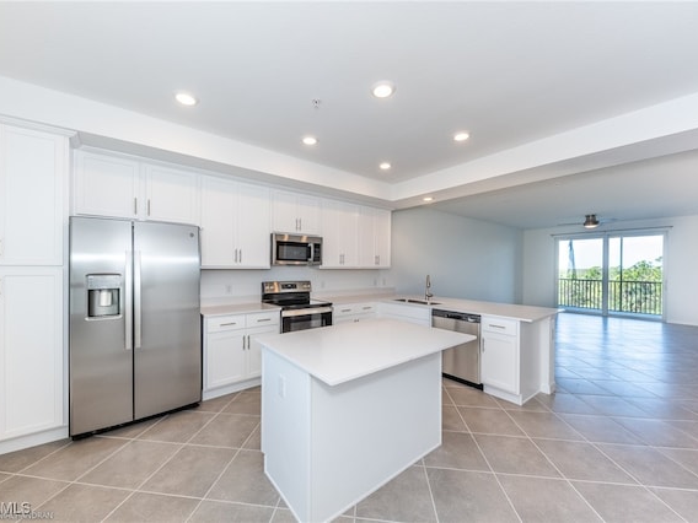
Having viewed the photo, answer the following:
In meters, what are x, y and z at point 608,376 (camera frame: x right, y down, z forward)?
(3.17, 1.41, 3.82)

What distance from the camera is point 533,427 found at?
103 inches

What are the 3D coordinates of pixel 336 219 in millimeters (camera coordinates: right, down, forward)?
(-205, -622, 4425)

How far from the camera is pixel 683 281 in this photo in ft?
23.2

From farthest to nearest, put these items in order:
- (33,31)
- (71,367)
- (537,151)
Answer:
(537,151) > (71,367) > (33,31)

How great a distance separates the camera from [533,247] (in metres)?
9.45

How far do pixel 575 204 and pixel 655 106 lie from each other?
3769 millimetres

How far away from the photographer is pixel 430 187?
4061mm

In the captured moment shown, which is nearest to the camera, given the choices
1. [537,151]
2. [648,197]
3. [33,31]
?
[33,31]

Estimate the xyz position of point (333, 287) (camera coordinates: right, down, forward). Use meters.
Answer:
(-0.26, 0.41, 4.70)

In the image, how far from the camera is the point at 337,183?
3925 millimetres

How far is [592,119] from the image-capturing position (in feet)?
8.50

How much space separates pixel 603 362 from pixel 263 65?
5455 millimetres

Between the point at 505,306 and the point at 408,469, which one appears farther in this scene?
the point at 505,306

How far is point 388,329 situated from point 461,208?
443 cm

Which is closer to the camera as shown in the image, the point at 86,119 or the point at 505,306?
the point at 86,119

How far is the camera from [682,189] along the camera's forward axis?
4.69 metres

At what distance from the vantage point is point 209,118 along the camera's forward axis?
2.58m

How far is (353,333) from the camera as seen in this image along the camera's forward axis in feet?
7.57

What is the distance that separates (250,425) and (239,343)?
0.87 metres

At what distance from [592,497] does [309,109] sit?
323cm

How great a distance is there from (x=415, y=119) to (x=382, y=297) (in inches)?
113

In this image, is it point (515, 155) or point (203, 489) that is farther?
point (515, 155)
